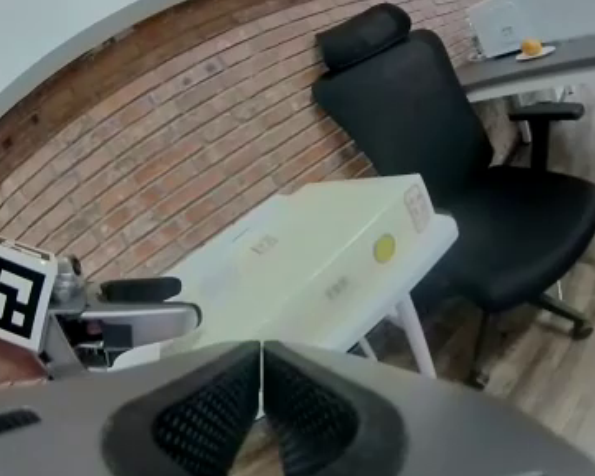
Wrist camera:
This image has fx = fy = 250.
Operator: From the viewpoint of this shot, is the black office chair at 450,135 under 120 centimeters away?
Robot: Yes
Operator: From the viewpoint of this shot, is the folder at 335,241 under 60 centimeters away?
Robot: Yes
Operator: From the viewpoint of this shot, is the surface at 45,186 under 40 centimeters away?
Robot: No
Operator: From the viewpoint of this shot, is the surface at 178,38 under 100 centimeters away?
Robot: Yes
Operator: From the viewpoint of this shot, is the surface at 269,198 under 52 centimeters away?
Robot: No
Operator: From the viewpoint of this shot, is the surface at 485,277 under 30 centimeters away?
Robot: No
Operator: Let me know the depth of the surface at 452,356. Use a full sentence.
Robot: The range from the camera to the surface at 452,356 is 83.6 centimeters.
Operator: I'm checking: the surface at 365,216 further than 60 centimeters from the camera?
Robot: No
